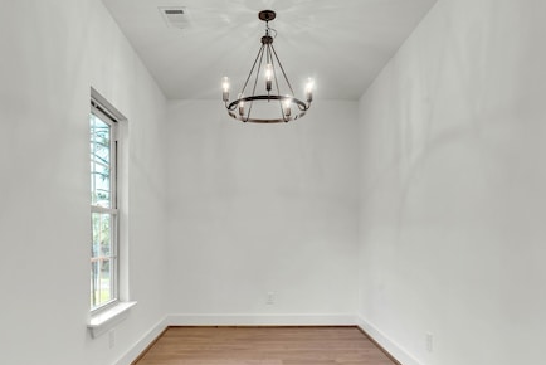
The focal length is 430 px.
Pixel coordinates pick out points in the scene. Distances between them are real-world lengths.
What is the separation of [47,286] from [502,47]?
258 cm

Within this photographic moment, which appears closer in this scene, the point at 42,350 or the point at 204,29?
the point at 42,350

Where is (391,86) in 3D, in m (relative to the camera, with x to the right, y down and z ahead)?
(1.09, -0.87, 4.10)

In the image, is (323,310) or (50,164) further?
(323,310)

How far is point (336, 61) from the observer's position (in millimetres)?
4147

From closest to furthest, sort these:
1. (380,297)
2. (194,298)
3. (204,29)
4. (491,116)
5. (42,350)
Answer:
(42,350) < (491,116) < (204,29) < (380,297) < (194,298)

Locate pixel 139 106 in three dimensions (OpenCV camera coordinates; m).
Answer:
(-1.23, -0.69, 3.98)

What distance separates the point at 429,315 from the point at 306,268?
2.23m

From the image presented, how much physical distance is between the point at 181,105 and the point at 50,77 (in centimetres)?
300

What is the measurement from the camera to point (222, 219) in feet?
16.9

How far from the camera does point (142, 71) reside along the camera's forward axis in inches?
162

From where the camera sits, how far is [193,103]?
525 cm

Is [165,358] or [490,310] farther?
[165,358]

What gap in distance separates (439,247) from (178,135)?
3.35 meters

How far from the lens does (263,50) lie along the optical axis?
3.84m

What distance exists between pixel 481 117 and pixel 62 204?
7.73 ft

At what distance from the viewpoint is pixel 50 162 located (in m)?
2.22

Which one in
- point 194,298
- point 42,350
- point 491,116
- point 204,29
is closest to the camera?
point 42,350

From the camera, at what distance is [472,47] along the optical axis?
2597 millimetres

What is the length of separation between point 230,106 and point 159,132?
1.76 metres

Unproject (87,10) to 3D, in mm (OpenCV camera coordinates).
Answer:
(-1169, -1072, 2775)

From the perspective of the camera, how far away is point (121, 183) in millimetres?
3577

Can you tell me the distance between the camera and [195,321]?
4.96m
